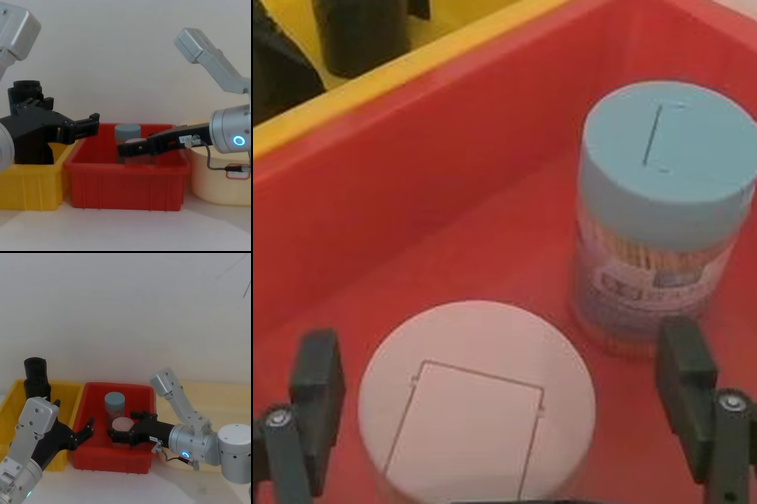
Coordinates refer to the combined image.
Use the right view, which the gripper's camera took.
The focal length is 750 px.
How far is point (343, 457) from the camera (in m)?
0.229
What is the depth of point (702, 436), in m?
0.142
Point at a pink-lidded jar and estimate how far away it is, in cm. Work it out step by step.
Position in the image: (474, 405)
Endpoints: (358, 408), (594, 395)
Apparent size = sqrt((594 - 358)^2 + (408 - 395)^2) = 236 px
Real size: about 4.9 cm
Distance = focal length * real size / apparent size = 750 * 4.9 / 236 = 15.6 cm
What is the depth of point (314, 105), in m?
0.232
